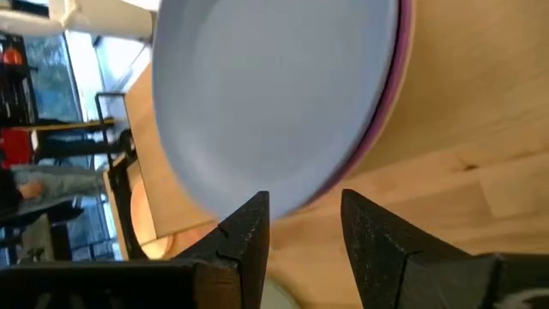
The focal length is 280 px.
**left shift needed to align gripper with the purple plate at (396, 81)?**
no

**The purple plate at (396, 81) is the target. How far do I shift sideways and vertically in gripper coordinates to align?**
right by 3.7 cm; up by 4.4 cm

